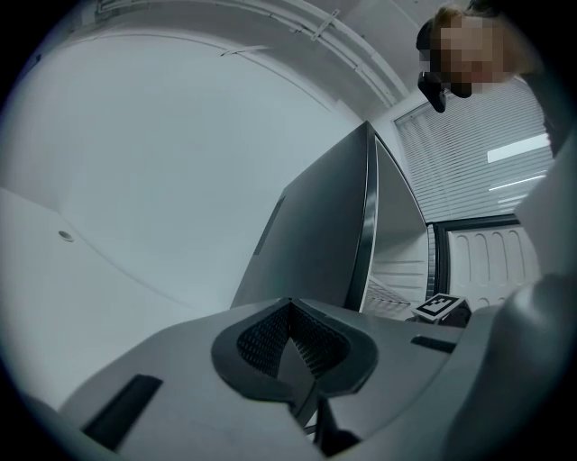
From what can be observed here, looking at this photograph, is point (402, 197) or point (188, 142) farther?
point (188, 142)

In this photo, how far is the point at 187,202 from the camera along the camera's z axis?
13.60 inches

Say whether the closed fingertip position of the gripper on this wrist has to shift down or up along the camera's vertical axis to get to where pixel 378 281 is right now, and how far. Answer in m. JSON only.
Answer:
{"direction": "down", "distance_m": 0.026}

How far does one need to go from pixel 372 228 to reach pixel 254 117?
2.231 ft

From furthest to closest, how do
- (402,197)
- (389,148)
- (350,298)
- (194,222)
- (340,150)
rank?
(389,148) → (194,222) → (402,197) → (340,150) → (350,298)

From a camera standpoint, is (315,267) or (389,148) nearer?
(315,267)

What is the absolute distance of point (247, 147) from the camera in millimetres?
464

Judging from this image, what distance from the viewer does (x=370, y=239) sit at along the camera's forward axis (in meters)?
0.118

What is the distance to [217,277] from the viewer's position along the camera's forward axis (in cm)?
35.4

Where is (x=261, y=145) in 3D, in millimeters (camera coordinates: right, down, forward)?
(-105, -350, 494)

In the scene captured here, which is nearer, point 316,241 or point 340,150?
point 316,241

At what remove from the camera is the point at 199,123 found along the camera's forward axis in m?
0.383

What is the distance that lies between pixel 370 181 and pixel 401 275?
391 millimetres

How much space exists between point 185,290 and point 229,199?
300 millimetres

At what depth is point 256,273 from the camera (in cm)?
29.8

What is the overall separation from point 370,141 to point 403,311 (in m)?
0.443

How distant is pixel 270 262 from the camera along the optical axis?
260mm

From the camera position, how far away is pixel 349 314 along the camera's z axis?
0.244 ft

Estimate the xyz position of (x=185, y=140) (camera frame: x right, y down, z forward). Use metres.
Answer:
(-0.355, -0.315, 0.355)

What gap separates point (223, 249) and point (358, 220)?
365mm

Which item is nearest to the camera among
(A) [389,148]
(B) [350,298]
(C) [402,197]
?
(B) [350,298]

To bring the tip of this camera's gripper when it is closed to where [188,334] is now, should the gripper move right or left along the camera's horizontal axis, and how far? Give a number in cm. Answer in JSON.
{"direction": "left", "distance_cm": 5.7}

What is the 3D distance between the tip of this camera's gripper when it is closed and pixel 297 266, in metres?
0.064

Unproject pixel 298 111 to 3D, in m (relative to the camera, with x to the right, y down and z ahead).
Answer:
(0.066, -0.712, 0.650)

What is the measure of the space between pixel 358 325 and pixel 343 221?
0.357 feet

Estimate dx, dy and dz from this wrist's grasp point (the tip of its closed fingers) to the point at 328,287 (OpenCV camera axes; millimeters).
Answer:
(30, 0, 10)

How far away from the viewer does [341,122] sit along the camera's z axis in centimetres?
85.3
